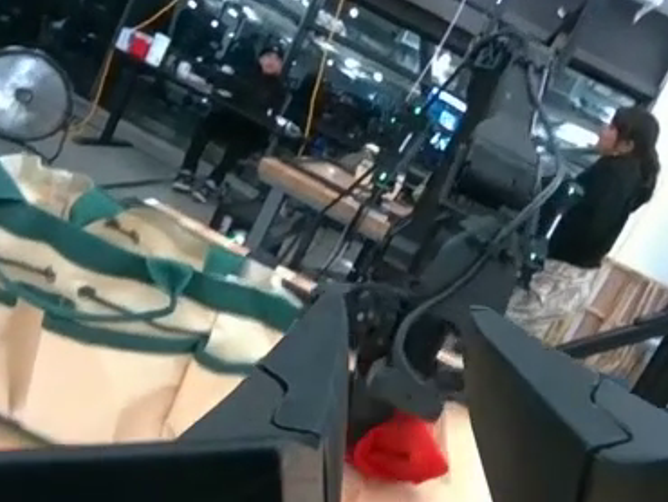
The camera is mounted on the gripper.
Operator: How far forward along the gripper's pointing direction does the bag located at 102,333 sit relative to the gripper's fingertips?
Robot: 0.177 m
Operator: How far left/right must the TCP travel to sit in line with the bag located at 102,333?
Robot: Left 0.155 m
